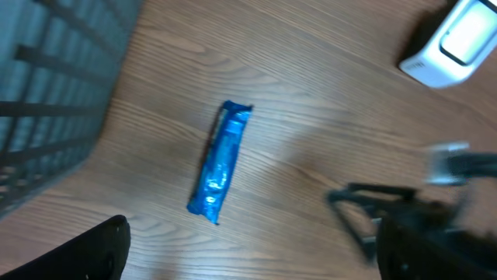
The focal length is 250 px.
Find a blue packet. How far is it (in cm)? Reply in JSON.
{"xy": [207, 198], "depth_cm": 37.5}
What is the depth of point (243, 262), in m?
0.433
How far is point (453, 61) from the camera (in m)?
0.393
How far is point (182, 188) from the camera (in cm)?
40.6
